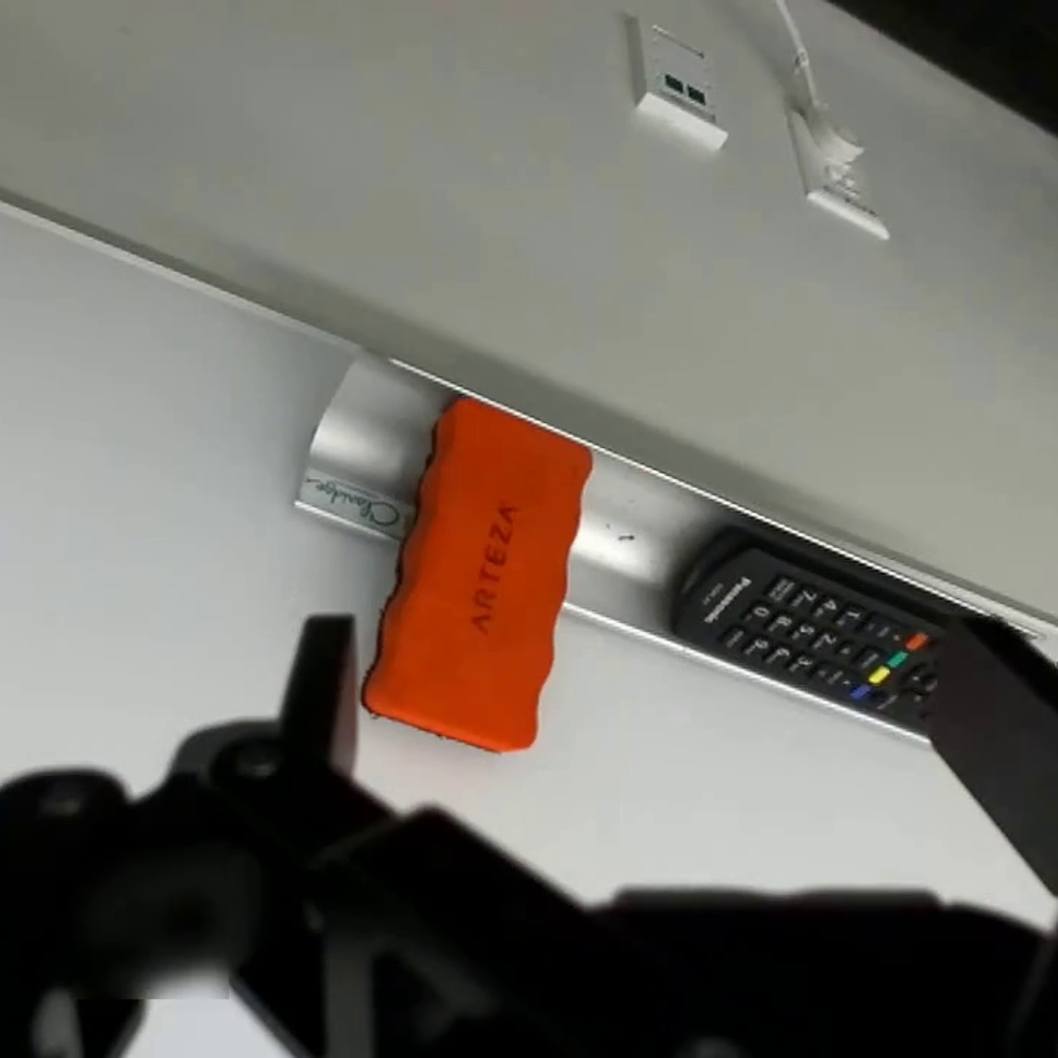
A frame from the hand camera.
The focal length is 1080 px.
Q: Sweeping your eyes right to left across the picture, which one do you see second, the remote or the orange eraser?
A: The orange eraser
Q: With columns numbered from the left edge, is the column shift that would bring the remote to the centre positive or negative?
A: Negative
